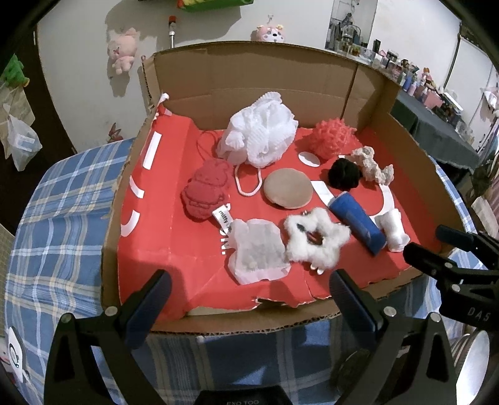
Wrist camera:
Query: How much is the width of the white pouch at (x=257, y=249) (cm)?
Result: 4.4cm
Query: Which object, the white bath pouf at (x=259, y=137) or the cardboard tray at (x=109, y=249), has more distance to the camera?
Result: the white bath pouf
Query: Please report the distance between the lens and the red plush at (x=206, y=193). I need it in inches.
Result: 6.6in
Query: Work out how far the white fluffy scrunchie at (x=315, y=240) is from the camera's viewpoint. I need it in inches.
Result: 6.8in
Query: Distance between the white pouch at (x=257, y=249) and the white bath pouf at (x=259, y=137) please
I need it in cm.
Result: 11.3cm
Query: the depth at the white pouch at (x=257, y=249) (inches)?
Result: 6.1in
